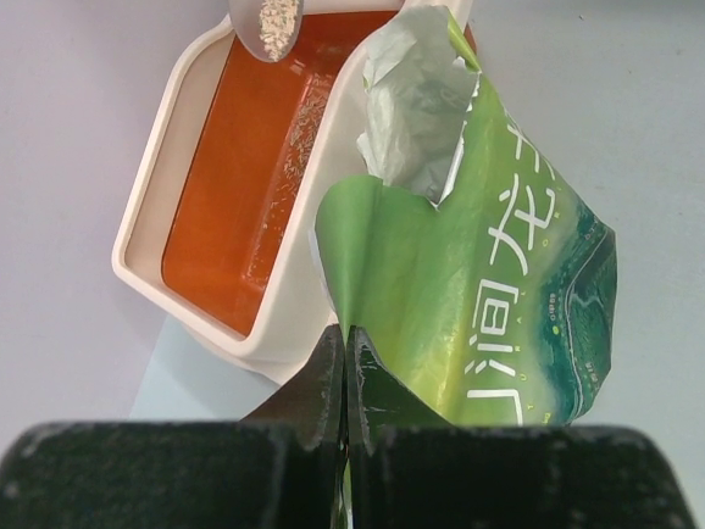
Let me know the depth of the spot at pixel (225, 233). about 22.3 in
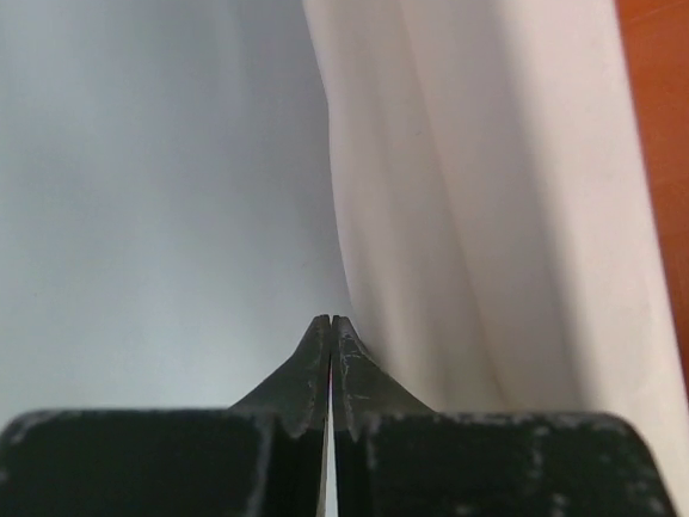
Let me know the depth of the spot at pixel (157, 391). about 10.0 in
